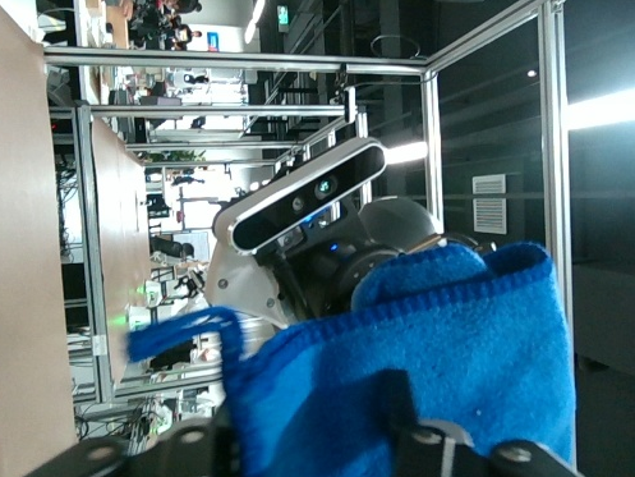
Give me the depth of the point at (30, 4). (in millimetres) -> ~1445 mm.
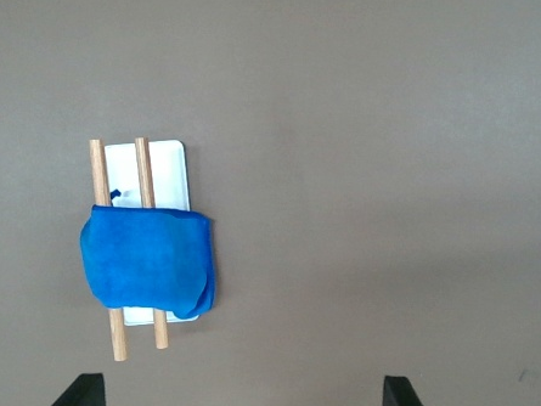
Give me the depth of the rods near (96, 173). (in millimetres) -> ~495 mm.
